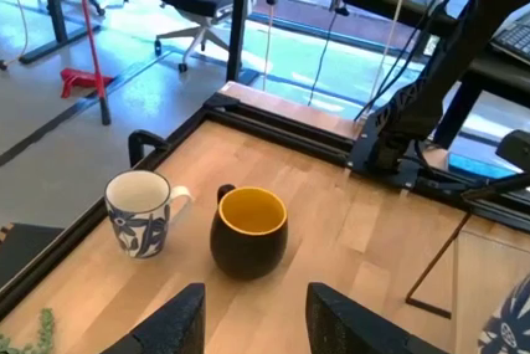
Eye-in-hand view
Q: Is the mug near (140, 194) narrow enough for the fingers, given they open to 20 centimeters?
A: yes
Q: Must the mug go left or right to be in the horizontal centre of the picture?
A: right
